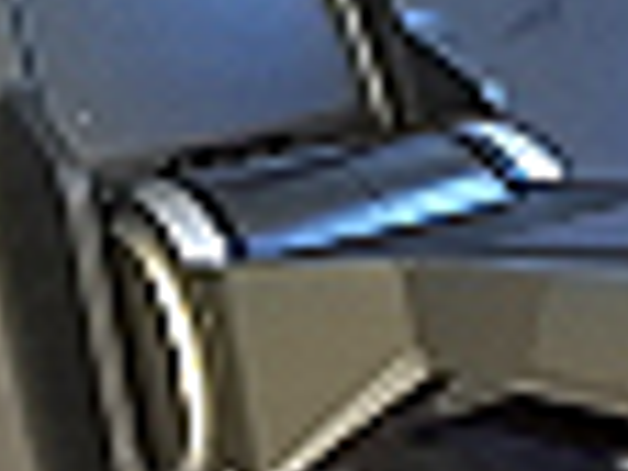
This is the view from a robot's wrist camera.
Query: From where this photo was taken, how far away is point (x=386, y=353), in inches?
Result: 12.1
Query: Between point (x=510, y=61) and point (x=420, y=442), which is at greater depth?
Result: point (x=510, y=61)
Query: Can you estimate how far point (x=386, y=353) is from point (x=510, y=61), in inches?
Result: 11.2
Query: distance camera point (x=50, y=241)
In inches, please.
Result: 15.1
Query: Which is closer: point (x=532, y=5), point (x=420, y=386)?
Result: point (x=420, y=386)
